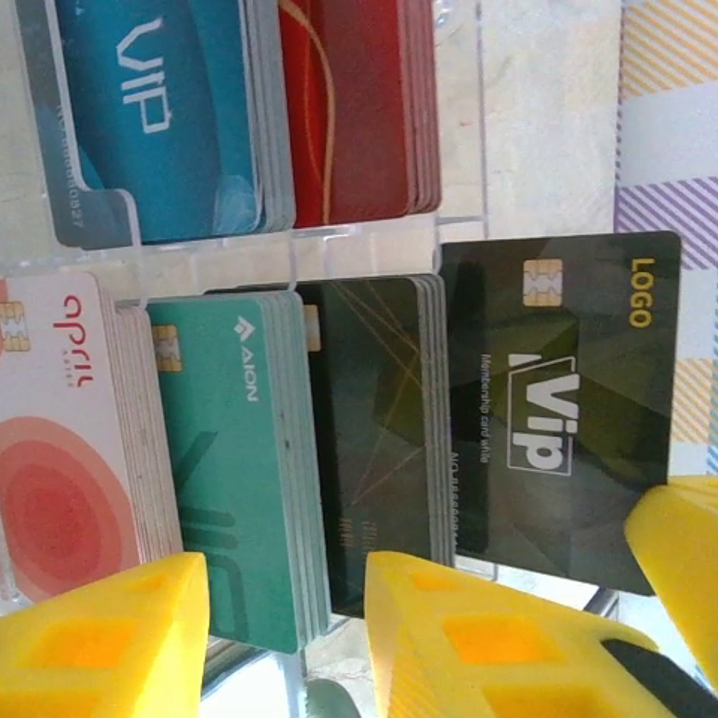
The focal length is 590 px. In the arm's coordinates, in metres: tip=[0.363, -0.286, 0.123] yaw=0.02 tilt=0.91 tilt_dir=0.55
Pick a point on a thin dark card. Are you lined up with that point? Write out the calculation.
Thin dark card: at (561, 322)
Where the gripper would land if lowered straight down: (97, 513)
Offset right in the picture ≈ 0.084 m
Offset up in the picture ≈ 0.042 m
Picture right, in the arm's axes = (cos(yaw), sin(yaw)) = (cos(0.02), sin(0.02)) = (1.000, 0.020)
Picture up, in the arm's axes = (-sin(yaw), cos(yaw)) = (-0.020, 1.000)
Move = offset right * picture right + offset up * picture up = 0.084 * (1.000, 0.020) + 0.042 * (-0.020, 1.000) = (0.083, 0.044) m
Target = tip + move = (0.363, -0.286) + (0.083, 0.044) = (0.446, -0.242) m
Distance to move = sqrt(0.083^2 + 0.044^2) = 0.094 m
Lined up (within 0.02 m)? 0.094 >= 0.02, so no
